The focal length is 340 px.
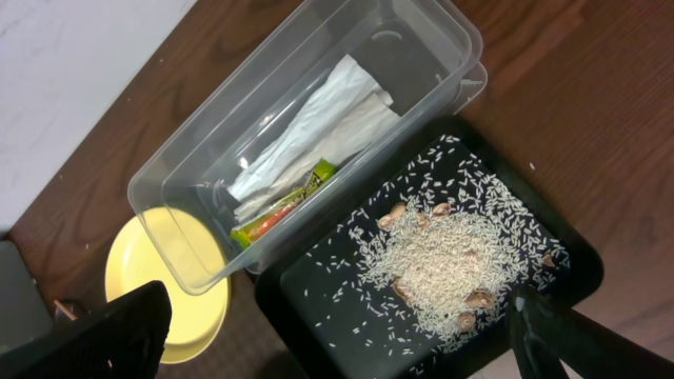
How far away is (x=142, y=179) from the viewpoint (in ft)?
1.055

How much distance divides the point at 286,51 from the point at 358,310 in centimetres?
26.5

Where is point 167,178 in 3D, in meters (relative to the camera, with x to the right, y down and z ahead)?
(-0.169, -0.010, 0.346)

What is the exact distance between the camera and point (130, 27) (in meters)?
0.407

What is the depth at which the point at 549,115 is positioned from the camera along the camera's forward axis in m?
0.306

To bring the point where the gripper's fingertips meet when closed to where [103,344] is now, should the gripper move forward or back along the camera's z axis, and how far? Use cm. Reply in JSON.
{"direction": "back", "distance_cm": 2.6}

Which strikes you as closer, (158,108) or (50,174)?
(158,108)

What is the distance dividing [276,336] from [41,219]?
41.9cm

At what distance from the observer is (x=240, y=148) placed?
15.33 inches

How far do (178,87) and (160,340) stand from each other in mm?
418

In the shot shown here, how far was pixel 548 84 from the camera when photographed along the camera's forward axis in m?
0.307

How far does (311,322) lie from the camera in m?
0.371

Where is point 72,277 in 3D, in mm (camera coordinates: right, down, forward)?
(-379, 129, 489)

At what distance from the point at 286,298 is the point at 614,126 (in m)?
0.353

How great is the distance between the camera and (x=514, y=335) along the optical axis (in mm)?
93

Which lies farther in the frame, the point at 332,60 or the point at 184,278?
the point at 332,60

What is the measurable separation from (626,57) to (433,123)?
16.6 cm

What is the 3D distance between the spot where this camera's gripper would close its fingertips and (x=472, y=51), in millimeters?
223

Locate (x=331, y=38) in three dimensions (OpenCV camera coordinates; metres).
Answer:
(-0.003, -0.151, 0.343)

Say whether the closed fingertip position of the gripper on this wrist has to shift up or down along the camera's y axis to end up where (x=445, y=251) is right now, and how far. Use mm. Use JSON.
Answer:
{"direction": "down", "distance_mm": 26}

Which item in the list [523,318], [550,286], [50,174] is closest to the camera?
[523,318]

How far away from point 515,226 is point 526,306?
254mm

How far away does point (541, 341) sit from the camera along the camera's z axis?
8.1cm

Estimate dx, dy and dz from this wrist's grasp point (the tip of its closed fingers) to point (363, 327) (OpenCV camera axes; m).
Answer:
(0.031, 0.110, 0.259)

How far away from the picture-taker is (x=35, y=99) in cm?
39.9

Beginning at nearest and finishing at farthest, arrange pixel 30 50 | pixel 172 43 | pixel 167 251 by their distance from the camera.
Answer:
pixel 167 251 < pixel 30 50 < pixel 172 43

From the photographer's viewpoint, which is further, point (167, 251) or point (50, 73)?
point (50, 73)
